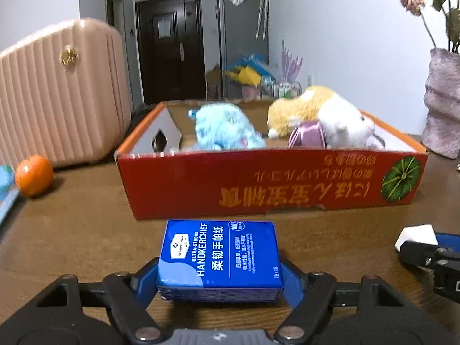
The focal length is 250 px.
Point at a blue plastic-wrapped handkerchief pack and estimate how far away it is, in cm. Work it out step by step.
Position in the image: (222, 261)
Endpoints: (159, 260), (280, 262)
Apparent size = √((280 − 159)² + (262 − 260)²) = 121 px
Actual size ≈ 6.9 cm
Depth = focal length × actual size ÷ apparent size = 250 × 6.9 ÷ 121 = 14.3 cm
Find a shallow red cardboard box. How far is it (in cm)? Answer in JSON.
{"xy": [164, 184], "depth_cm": 21.1}
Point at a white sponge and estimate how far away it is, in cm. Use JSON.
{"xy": [420, 233], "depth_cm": 15.4}
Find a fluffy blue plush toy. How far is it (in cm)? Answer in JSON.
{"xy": [222, 126], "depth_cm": 21.5}
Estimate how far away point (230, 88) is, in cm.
262.9
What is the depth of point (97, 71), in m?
0.28
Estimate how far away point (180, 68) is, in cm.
393.4
